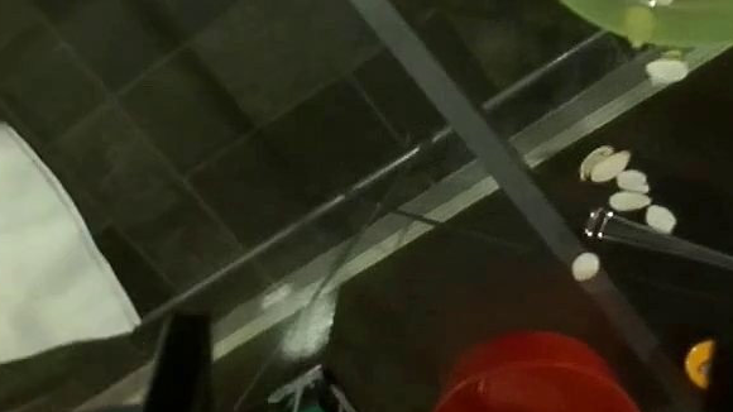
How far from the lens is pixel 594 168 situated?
1.625ft

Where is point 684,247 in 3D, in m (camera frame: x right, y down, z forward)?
(0.170, 0.023, 0.513)

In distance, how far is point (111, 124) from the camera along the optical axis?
1.685 feet

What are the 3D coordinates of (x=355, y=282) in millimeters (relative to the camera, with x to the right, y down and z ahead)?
(-7, 46, 553)

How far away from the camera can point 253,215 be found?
0.536m

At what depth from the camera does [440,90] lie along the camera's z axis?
487 millimetres

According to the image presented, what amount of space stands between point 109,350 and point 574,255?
0.300 m

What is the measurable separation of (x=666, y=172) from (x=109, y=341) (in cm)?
35.3

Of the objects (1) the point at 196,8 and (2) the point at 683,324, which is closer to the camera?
(1) the point at 196,8

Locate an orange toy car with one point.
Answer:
[699, 363]

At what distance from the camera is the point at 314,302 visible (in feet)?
1.846

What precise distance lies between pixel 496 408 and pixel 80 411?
287 millimetres

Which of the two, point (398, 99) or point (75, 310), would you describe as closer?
point (398, 99)

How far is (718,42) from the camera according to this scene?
435mm

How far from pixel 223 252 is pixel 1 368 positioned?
7.81 inches

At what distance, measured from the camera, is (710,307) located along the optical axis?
534 mm

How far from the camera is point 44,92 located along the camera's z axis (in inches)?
19.99
